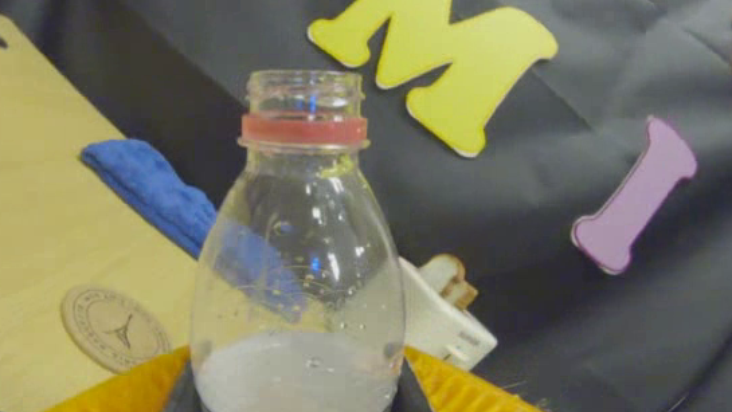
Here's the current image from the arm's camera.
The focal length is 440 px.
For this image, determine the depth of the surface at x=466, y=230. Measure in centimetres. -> 68.8
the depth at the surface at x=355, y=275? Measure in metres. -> 0.101
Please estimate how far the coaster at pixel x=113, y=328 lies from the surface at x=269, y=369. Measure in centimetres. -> 24.0
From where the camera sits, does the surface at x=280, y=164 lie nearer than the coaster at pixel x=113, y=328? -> Yes
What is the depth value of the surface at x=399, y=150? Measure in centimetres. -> 68.7
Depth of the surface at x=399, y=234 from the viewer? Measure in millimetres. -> 694
